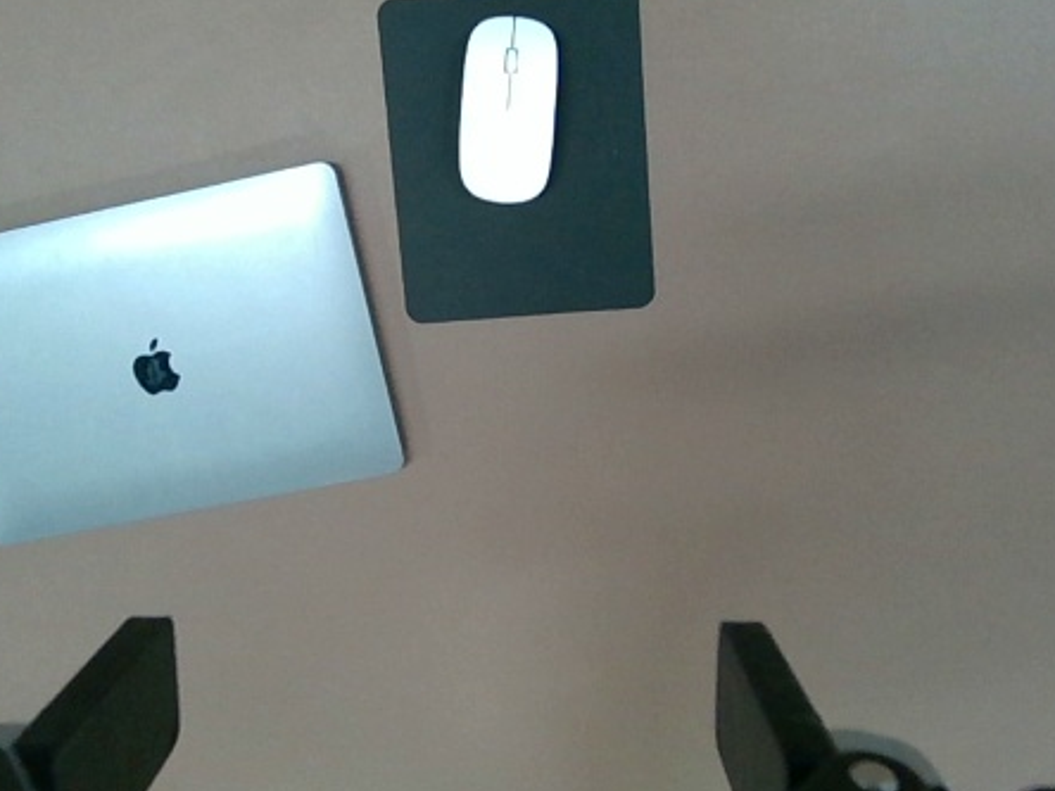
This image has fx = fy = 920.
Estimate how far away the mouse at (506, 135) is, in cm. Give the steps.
Real span ≈ 11.4 cm
Endpoints: (503, 203), (513, 16)
Apparent span = sqrt((513 - 503)^2 + (203 - 16)^2) = 187 px
Depth = focal length * real span / apparent span = 920 * 11.4 / 187 = 56.1 cm
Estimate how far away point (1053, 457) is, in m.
0.620
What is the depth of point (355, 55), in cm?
58.6
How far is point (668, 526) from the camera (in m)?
0.636
